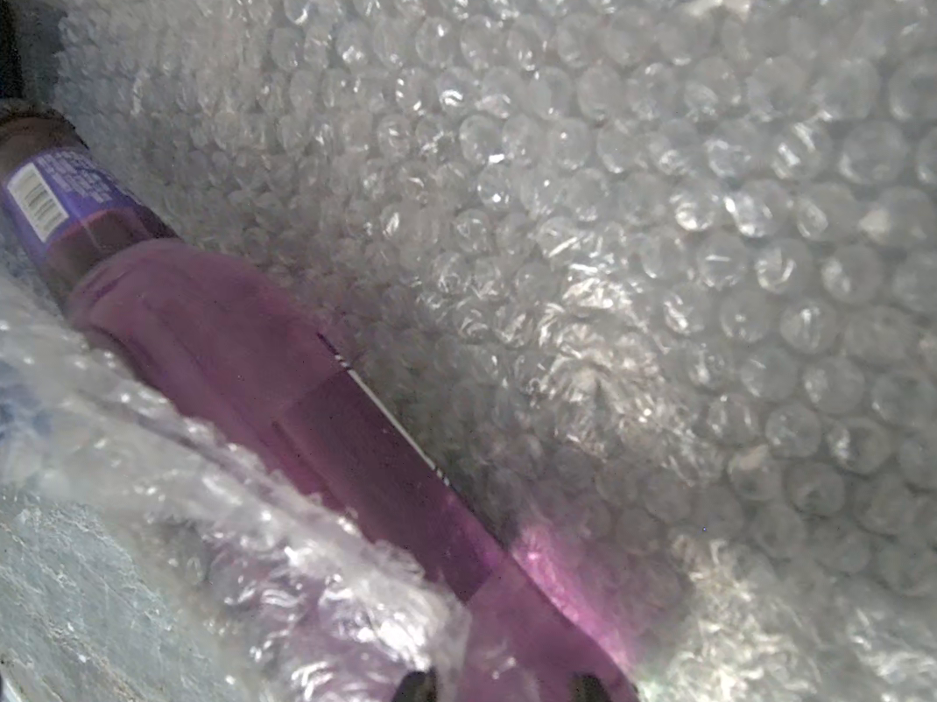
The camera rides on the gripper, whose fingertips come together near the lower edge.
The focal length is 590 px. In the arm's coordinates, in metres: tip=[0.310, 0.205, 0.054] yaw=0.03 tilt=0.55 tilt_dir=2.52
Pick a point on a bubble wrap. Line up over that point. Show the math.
Bubble wrap: pixel (816, 200)
Where the gripper would land: (600, 574)
Offset right in the image: about 0.039 m
Offset up in the image: about 0.076 m
Image right, in the arm's axes = (cos(yaw), sin(yaw)) = (cos(0.03), sin(0.03)) = (1.000, 0.030)
Image up, in the arm's axes = (-sin(yaw), cos(yaw)) = (-0.030, 1.000)
Move = offset right * image right + offset up * image up = 0.039 * (1.000, 0.030) + 0.076 * (-0.030, 1.000) = (0.037, 0.077) m
New position = tip + move = (0.310, 0.205) + (0.037, 0.077) = (0.347, 0.282) m
Distance to move = sqrt(0.037^2 + 0.077^2) = 0.085 m
Lined up already (within 0.02 m)? 0.085 >= 0.02, so no
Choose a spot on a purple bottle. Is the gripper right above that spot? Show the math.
Purple bottle: pixel (186, 310)
Where the gripper would land: (600, 574)
Offset right in the image: about -0.082 m
Offset up in the image: about 0.055 m
Image right, in the arm's axes = (cos(yaw), sin(yaw)) = (cos(0.03), sin(0.03)) = (1.000, 0.030)
Image up, in the arm's axes = (-sin(yaw), cos(yaw)) = (-0.030, 1.000)
Move = offset right * image right + offset up * image up = -0.082 * (1.000, 0.030) + 0.055 * (-0.030, 1.000) = (-0.084, 0.053) m
New position = tip + move = (0.310, 0.205) + (-0.084, 0.053) = (0.226, 0.258) m
Distance to move = sqrt((-0.084)^2 + 0.053^2) = 0.099 m
Lined up (within 0.02 m)? 0.099 >= 0.02, so no
